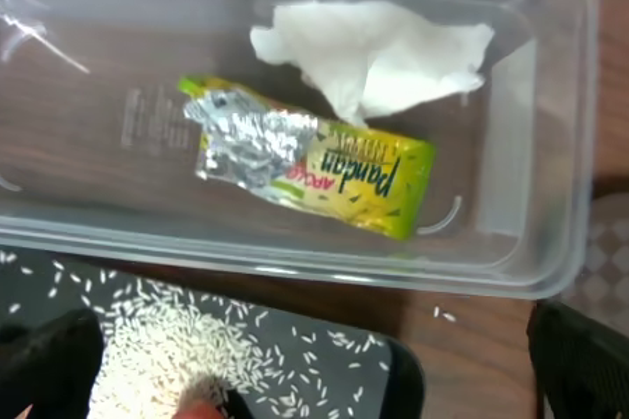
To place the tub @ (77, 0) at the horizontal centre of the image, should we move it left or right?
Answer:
Right
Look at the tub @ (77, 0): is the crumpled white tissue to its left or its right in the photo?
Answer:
Right
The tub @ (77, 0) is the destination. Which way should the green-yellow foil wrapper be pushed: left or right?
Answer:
Left
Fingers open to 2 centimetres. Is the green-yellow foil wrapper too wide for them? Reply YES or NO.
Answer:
YES
